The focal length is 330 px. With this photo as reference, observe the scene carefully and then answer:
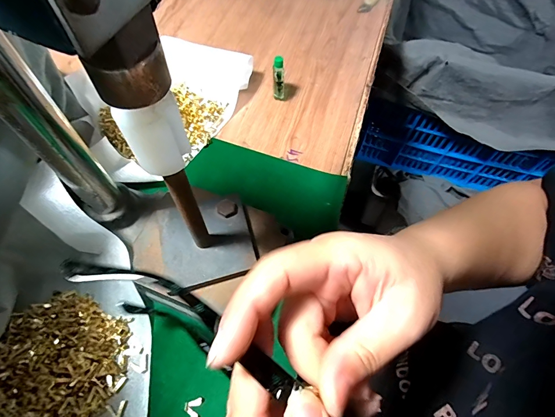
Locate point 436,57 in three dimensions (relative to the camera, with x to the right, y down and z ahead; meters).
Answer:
(0.326, -0.309, 0.678)

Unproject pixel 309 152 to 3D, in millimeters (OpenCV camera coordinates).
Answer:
(39, -68, 397)

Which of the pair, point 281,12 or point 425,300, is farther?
point 281,12

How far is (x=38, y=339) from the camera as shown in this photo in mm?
272

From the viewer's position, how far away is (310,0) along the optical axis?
551 mm

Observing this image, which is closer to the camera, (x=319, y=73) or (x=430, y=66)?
(x=319, y=73)

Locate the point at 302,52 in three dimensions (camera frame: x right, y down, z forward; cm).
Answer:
(3.7, -23.1, 48.7)

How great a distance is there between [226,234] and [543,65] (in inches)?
40.70

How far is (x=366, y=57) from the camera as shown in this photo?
482 mm

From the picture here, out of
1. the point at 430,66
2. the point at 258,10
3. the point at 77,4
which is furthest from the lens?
the point at 430,66

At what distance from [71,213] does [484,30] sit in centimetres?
120.4

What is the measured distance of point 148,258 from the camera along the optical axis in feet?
0.97

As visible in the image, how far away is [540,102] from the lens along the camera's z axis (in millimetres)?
675

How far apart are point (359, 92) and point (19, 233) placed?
1.371 feet

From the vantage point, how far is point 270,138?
1.340ft

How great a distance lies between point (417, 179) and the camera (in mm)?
928

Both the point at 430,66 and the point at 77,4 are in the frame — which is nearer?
the point at 77,4

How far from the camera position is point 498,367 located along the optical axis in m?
0.25

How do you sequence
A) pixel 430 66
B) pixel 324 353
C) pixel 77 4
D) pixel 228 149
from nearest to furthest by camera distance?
1. pixel 77 4
2. pixel 324 353
3. pixel 228 149
4. pixel 430 66

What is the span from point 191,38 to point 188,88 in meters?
0.13

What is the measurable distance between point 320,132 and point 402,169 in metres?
0.66

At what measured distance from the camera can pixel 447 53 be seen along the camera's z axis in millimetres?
676

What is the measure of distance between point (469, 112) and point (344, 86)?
461 mm
